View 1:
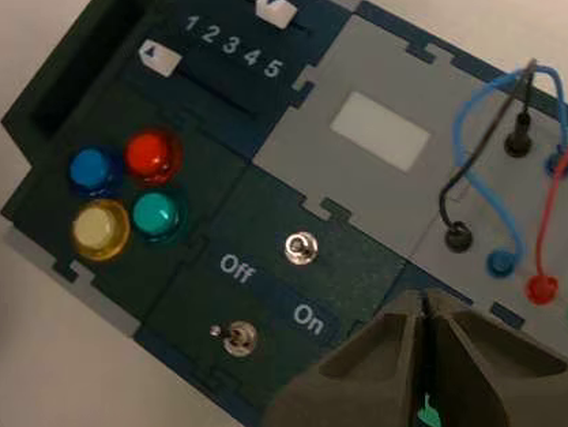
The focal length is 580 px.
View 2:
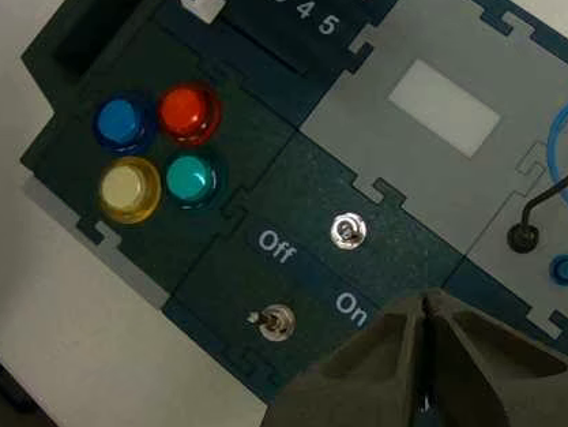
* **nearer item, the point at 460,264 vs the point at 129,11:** point at 460,264
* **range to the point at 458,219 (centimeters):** 25.2
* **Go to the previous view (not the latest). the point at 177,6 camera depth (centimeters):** 34.8
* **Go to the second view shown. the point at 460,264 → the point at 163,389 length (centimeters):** 21.6
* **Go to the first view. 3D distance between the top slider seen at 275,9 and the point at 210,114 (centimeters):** 6.7
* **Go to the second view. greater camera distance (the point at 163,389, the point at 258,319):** point at 163,389
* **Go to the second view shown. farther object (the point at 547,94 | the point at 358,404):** point at 547,94
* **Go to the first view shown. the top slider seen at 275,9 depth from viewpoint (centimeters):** 31.5
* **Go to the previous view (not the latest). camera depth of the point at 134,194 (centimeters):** 33.2
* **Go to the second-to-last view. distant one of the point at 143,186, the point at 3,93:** point at 3,93
